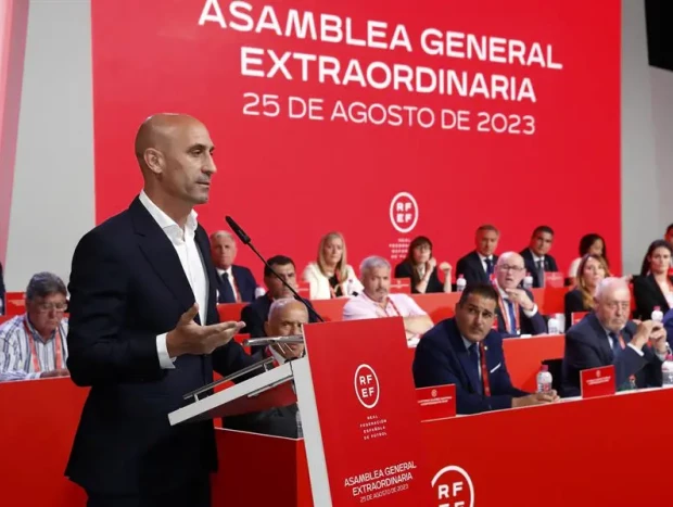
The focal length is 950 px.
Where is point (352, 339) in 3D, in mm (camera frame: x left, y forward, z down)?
(-33, 1990, 180)

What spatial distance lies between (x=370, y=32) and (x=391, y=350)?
7.36 metres

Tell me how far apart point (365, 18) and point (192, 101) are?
2.01 meters

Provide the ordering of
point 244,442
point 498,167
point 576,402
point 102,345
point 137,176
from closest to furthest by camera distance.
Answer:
point 102,345
point 244,442
point 576,402
point 137,176
point 498,167

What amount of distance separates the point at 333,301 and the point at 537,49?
5189 mm

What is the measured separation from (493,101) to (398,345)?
8.10m

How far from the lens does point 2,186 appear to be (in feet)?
24.1

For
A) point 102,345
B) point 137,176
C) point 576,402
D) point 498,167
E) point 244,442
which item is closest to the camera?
point 102,345

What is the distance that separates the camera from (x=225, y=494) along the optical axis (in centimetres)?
261

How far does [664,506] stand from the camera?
3408 millimetres

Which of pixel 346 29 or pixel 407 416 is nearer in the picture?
pixel 407 416

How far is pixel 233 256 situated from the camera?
7523mm

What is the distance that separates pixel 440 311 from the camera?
6.70 meters

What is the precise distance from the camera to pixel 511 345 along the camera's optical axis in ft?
16.1

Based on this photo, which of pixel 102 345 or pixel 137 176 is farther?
pixel 137 176

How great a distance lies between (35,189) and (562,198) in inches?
225

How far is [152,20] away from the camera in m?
7.89

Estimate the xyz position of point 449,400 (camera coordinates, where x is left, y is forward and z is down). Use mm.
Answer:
(-342, 2861, 442)

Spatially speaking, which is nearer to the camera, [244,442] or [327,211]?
[244,442]

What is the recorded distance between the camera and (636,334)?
456cm

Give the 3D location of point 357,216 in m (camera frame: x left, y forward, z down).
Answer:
(-0.20, 9.08, -0.35)

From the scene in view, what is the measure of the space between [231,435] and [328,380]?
30.7 inches

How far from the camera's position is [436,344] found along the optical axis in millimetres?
4066
